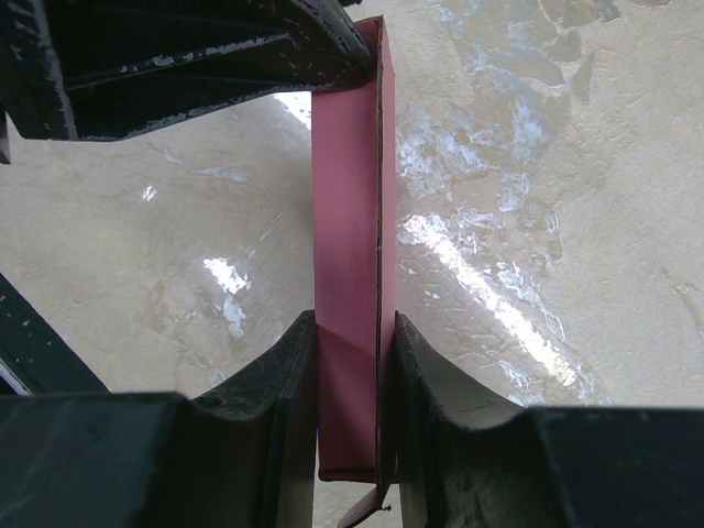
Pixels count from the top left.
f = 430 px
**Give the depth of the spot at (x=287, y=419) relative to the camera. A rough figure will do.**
7 cm

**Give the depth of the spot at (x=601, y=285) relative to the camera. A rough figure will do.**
21 cm

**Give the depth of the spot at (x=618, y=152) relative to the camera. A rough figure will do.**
21 cm

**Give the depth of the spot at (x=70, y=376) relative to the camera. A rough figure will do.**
22 cm

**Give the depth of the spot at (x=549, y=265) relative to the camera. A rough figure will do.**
21 cm

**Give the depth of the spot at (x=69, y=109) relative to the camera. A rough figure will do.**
9 cm

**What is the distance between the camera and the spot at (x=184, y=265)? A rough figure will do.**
22 cm

